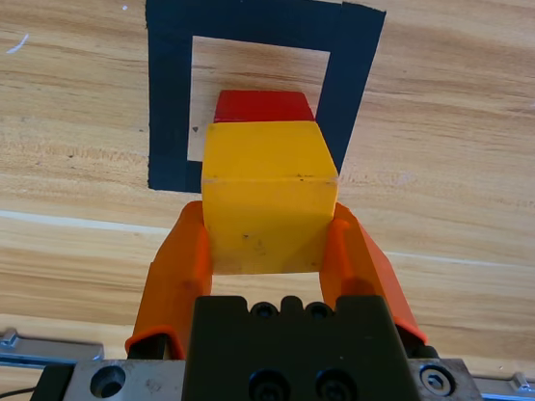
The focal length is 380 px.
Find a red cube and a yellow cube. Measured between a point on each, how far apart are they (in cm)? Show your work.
Red cube: at (263, 107), depth ≈ 16.0 cm
Yellow cube: at (268, 196), depth ≈ 11.8 cm
Offset across the image ≈ 3.7 cm
Depth offset = 16.0 - 11.8 = 4.2 cm
Straight-line distance = √(offset across the image² + depth offset²) = √(3.7² + 4.2²) = 5.6 cm
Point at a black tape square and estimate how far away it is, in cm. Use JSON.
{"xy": [169, 89], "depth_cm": 18.0}
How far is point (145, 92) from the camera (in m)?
0.181
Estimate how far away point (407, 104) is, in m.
0.183
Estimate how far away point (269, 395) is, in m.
0.067
